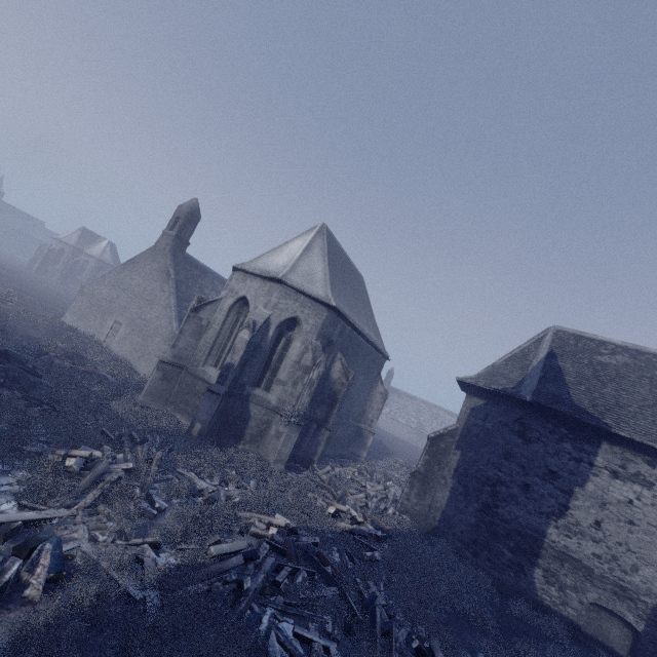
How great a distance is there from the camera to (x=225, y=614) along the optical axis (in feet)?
17.6

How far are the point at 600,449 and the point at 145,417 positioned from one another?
55.9 ft

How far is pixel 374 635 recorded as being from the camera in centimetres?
645

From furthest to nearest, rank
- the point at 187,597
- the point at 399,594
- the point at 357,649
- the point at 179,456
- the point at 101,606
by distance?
the point at 179,456 → the point at 399,594 → the point at 357,649 → the point at 187,597 → the point at 101,606

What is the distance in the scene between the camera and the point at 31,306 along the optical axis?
26.9 metres

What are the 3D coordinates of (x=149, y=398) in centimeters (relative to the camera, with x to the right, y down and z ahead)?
(-781, 307, 1433)

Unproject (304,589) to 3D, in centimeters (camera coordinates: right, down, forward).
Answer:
(-51, 555, 698)

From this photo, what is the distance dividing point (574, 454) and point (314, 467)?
423 inches

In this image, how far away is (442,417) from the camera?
2621 inches

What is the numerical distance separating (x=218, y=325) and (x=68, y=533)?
10119 mm

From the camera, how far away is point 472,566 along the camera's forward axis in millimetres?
12578

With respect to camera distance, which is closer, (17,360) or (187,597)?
(187,597)

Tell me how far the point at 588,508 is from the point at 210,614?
13068mm

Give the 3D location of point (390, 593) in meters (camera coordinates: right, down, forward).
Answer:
(1.57, 6.71, 8.30)

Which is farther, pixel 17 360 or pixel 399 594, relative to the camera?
pixel 17 360

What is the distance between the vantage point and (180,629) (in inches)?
188

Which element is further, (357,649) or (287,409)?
(287,409)

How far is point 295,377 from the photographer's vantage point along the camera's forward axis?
583 inches

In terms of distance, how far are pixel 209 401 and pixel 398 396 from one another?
6336cm

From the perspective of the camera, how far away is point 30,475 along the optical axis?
689 cm

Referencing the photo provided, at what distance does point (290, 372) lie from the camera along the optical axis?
14758mm

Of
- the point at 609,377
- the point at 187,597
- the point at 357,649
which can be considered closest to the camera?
the point at 187,597

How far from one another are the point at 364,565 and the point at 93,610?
6.95 metres
